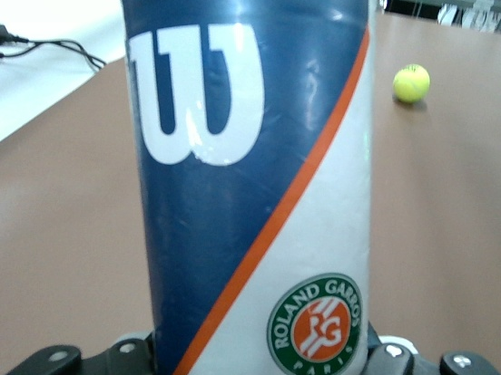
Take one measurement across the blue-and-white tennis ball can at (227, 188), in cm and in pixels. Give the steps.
Physical size ~ 5.6 cm
Opposite edges: (142, 188), (369, 188)
Size in pixels = 369 - 142 = 227 px
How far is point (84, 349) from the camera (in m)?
0.289
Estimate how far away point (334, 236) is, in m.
0.084
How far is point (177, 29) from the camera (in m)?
0.072
